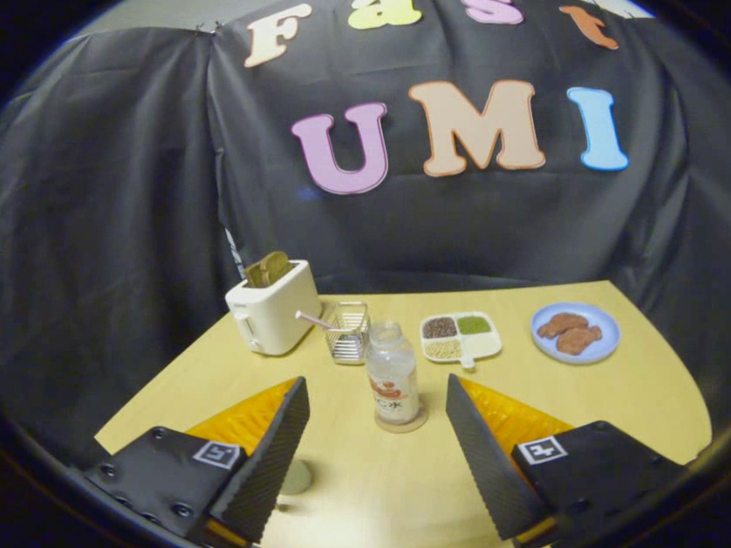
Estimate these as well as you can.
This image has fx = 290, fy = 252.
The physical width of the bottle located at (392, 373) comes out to 5.9 cm.
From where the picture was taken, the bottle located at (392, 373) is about 31.0 cm away.
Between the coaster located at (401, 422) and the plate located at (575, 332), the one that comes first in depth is the coaster.
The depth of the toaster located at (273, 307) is 55.0 cm.
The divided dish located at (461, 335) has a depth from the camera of 54.4 cm.
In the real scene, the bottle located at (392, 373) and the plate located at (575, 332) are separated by 39.9 cm, point to point.
